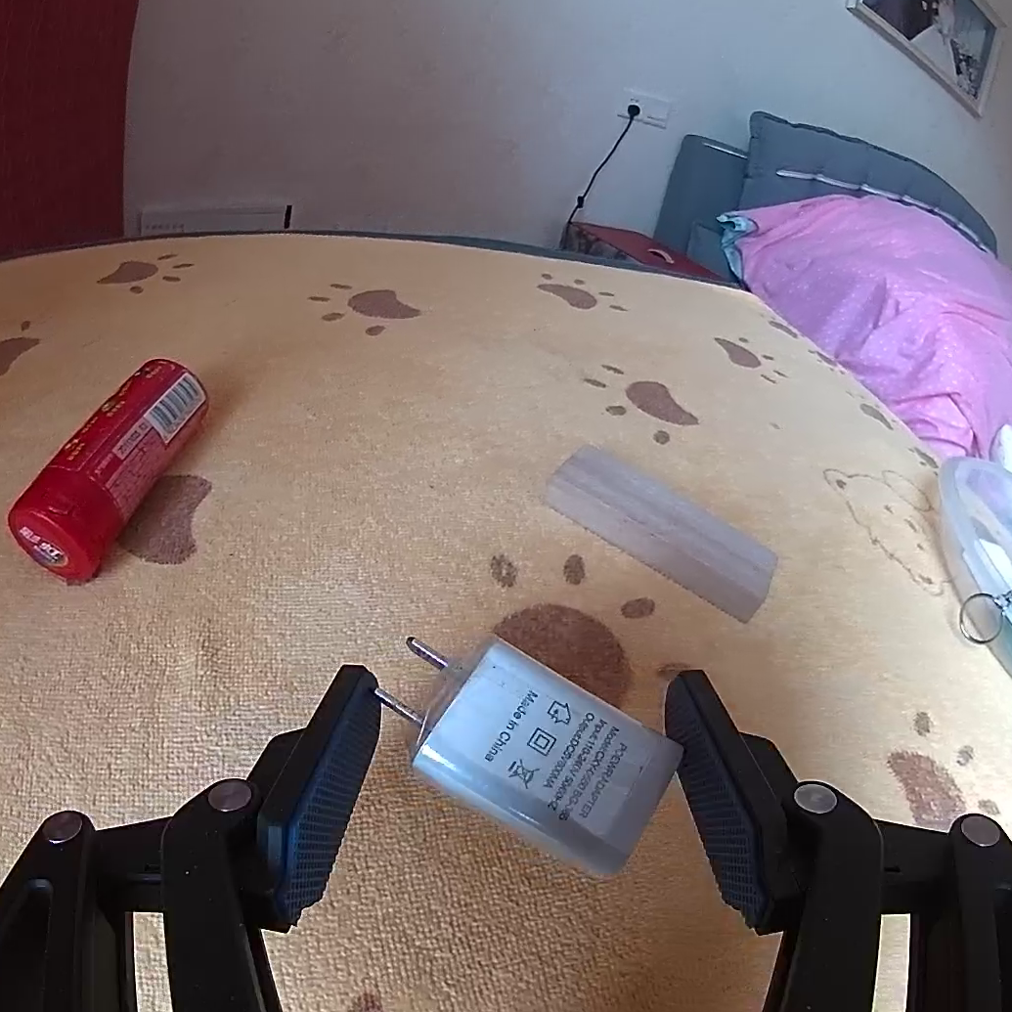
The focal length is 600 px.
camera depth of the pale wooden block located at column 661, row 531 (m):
0.214
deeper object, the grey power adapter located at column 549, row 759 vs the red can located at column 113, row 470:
red can
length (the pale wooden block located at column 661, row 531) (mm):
91
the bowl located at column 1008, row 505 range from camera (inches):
13.4
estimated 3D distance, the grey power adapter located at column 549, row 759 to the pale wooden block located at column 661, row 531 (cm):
13.2
